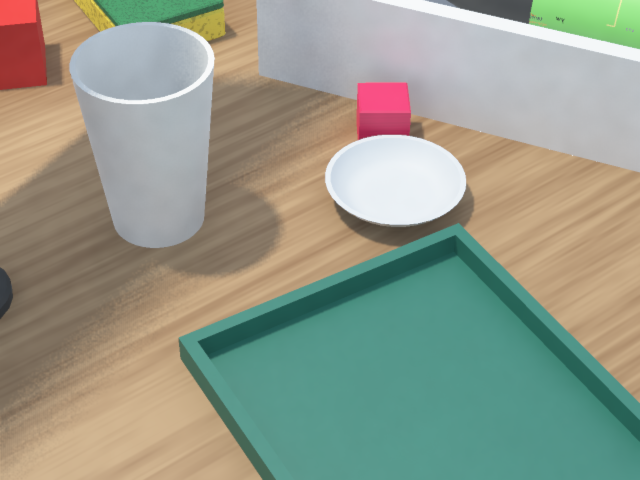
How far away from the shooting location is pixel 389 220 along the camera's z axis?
2.278 ft

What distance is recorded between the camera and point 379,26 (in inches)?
29.22

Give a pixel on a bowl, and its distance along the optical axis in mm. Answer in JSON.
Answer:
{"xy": [395, 180], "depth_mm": 720}

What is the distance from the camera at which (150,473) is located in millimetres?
570

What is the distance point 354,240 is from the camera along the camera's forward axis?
688 mm

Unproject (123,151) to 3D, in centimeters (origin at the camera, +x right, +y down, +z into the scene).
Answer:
(-10.0, -4.5, 62.8)

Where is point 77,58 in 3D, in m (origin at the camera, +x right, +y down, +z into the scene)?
(-0.124, -0.093, 0.632)

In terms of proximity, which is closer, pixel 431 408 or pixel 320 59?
pixel 431 408

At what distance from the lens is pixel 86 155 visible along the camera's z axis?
2.434ft

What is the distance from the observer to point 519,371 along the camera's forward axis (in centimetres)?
61.3

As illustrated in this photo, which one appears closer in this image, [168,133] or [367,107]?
[168,133]

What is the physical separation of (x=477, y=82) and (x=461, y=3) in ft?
0.335

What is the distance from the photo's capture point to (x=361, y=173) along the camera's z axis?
2.376ft

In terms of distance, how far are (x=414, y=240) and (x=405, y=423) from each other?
0.133 m

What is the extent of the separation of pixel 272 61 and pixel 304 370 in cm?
25.5

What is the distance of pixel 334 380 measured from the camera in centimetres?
60.8

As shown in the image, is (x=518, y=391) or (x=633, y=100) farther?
(x=633, y=100)

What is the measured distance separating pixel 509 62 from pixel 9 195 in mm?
300
